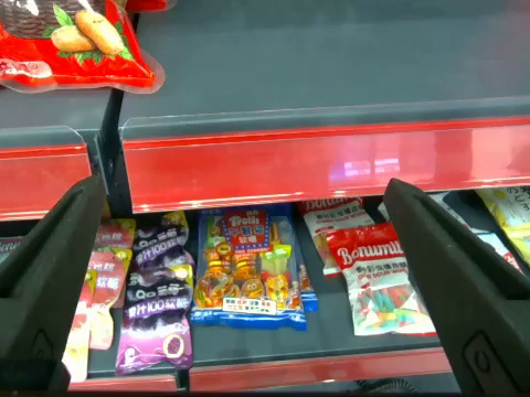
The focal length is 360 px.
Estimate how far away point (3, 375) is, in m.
0.06
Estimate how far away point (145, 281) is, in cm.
55.4
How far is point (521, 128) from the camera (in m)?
0.19
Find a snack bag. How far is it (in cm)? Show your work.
Pixel: (246, 292)
Edge pixels: (199, 266), (297, 266)
Size in the image = 297 - 199 = 98 px
Actual size: about 14.3 cm
Depth = focal length * actual size / size in the image = 360 * 14.3 / 98 = 52.5 cm
